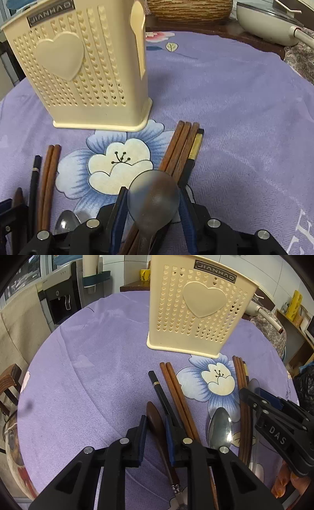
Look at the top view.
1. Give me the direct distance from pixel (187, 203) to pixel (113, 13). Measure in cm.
Approximately 13.4 centimeters.
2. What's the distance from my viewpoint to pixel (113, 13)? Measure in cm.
Approximately 9.7 centimeters.
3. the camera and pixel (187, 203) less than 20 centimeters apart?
yes
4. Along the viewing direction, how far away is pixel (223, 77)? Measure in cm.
About 25.2 centimeters from the camera.
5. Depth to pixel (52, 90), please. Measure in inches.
Somewhere near 6.3 inches.
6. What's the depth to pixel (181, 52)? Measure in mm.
341 millimeters from the camera.
